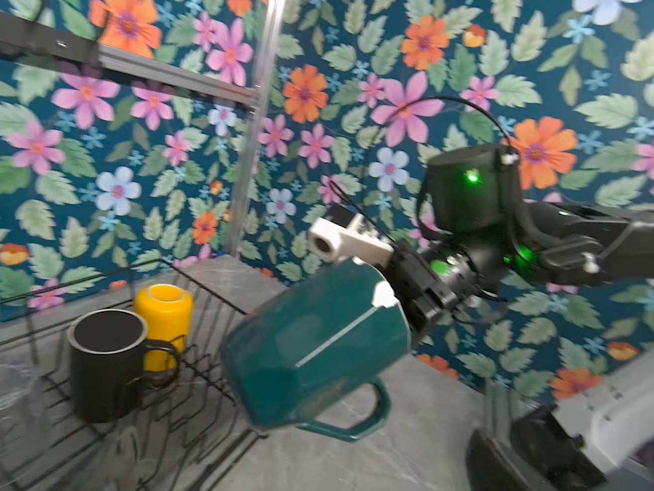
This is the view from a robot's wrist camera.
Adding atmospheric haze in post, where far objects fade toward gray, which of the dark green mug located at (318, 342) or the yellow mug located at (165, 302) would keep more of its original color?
the dark green mug
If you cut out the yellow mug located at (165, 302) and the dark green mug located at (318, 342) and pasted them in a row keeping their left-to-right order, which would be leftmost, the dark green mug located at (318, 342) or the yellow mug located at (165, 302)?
the yellow mug
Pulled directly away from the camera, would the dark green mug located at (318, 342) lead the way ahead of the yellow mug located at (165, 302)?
no
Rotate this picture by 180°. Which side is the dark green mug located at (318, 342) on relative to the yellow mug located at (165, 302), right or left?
left
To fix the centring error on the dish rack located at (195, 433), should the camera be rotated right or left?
left
